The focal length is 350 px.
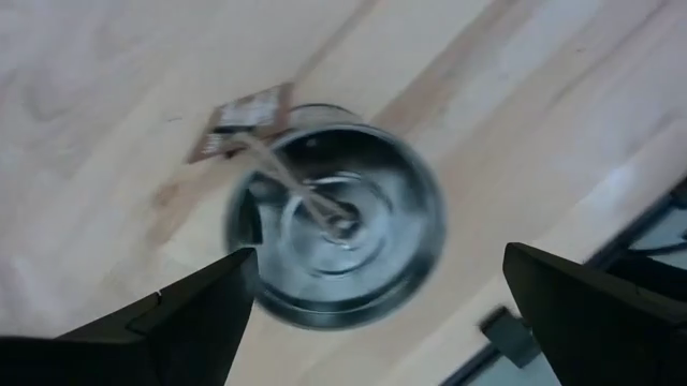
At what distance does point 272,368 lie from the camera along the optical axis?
0.245 metres

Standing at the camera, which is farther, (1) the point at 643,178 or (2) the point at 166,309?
(1) the point at 643,178

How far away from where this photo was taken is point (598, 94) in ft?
0.700

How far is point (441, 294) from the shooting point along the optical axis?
244mm

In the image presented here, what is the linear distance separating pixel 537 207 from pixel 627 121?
0.254ft

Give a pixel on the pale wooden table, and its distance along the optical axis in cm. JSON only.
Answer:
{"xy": [98, 98], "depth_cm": 17.6}

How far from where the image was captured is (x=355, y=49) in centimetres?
18.6

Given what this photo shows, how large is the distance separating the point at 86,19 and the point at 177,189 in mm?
91

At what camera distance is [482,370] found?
0.272 meters

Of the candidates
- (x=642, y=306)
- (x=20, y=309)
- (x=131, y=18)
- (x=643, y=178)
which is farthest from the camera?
(x=643, y=178)

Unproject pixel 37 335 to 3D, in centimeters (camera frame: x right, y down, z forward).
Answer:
(-19.0, 8.5, 21.1)

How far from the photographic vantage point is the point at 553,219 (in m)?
0.237

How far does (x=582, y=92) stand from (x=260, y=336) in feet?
0.849

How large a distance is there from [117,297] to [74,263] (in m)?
0.031

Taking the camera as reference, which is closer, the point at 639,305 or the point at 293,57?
the point at 639,305

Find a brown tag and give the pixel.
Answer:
(242,116)

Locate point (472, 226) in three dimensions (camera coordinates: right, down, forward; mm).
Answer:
(84, 20, 230)

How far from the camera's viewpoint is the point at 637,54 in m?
0.208

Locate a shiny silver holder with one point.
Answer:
(338, 209)

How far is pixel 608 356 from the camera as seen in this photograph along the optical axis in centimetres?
7.0
